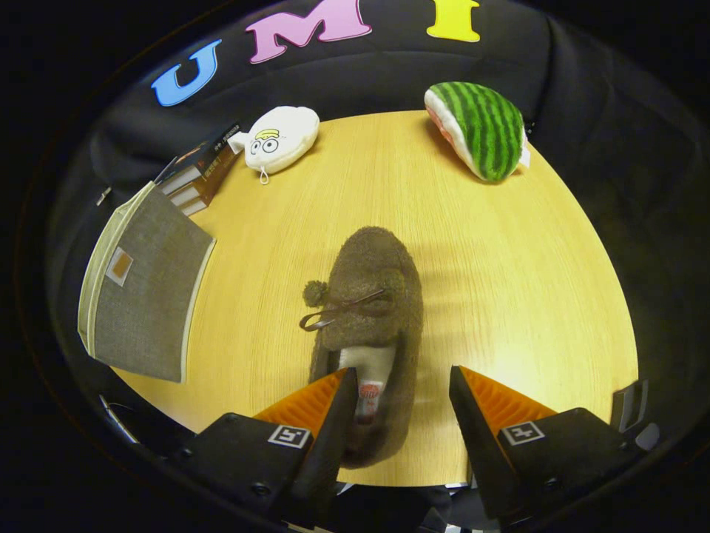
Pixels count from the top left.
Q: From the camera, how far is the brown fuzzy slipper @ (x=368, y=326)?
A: 16.6 centimetres.
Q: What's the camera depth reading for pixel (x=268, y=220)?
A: 37.3 centimetres.
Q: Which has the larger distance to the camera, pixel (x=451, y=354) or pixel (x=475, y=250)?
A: Pixel (x=475, y=250).
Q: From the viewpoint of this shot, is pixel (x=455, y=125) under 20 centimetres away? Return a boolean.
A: False
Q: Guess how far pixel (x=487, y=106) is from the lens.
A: 23.5 centimetres.
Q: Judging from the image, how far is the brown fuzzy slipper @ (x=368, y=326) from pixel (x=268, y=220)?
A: 28.9 centimetres.
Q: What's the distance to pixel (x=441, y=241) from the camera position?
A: 27.3 centimetres.
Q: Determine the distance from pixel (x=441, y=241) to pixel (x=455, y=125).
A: 19.9 centimetres.
